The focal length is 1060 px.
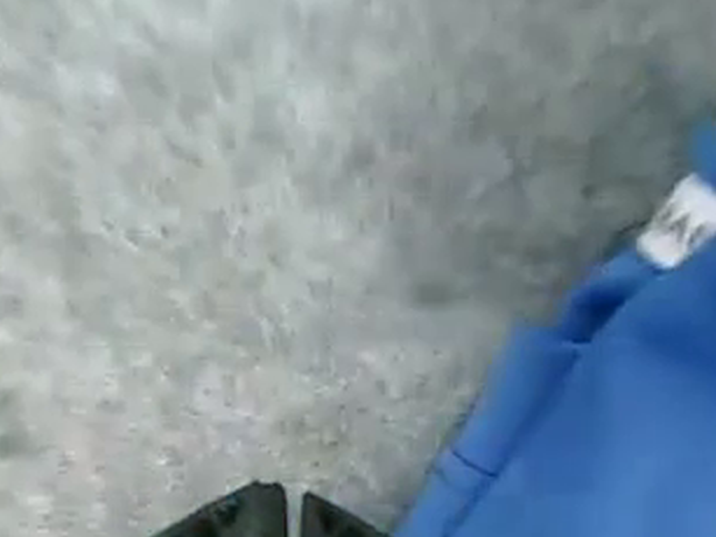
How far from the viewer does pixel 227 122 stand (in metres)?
0.14

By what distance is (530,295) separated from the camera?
0.15 metres

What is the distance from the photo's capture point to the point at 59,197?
146 millimetres

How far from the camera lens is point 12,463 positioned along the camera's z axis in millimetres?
159

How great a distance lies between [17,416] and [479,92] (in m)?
0.08

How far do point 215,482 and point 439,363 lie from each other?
0.04m

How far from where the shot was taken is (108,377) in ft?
0.51

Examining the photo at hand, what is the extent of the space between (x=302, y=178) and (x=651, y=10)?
5.0cm

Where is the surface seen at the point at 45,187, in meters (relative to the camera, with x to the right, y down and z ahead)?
(-0.043, -0.011, 0.145)

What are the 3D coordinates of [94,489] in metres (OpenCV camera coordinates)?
(-0.041, 0.034, 0.161)

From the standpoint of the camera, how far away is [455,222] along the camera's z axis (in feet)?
0.48

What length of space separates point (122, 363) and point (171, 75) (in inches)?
1.67

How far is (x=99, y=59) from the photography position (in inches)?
5.49

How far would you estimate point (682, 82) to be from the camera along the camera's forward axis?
0.14 m

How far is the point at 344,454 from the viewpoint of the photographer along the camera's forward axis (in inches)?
6.30

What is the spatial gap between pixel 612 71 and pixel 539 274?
1.14 inches

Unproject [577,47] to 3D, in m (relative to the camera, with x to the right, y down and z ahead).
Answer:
(0.028, -0.028, 0.140)
